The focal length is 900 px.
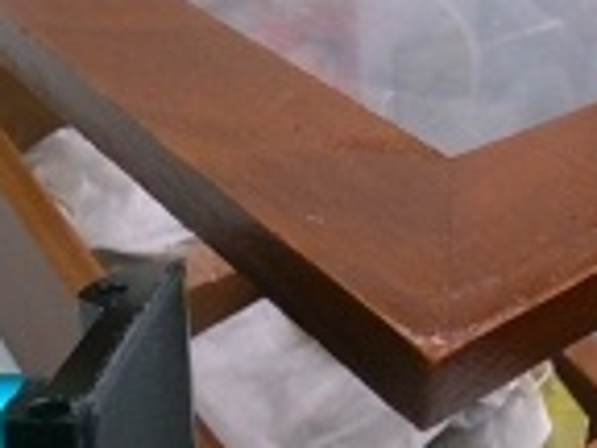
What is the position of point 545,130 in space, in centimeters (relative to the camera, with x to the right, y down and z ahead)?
(2.8, -1.0, 10.2)

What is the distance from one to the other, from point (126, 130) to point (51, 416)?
0.128 ft

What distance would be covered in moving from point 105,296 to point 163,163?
0.015 meters

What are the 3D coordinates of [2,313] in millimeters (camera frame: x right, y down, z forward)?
(-58, 18, 180)

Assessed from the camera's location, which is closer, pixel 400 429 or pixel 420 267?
pixel 420 267

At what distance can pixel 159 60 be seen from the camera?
0.112 m

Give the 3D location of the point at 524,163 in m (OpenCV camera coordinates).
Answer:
(0.024, -0.006, 0.096)

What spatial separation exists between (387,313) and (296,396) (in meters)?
0.055

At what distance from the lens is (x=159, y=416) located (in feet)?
0.295

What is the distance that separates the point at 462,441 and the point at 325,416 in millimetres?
24

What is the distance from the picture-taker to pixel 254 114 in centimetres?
10.1

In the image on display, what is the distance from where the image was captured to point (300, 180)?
0.299 ft

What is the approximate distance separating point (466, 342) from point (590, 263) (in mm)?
17

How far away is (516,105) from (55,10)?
0.063 meters

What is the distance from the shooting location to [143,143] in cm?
9.9

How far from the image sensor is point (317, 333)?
0.276ft

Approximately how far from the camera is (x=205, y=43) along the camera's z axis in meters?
0.118

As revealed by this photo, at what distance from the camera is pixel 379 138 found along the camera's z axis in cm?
9.8

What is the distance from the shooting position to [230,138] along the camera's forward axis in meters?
0.097
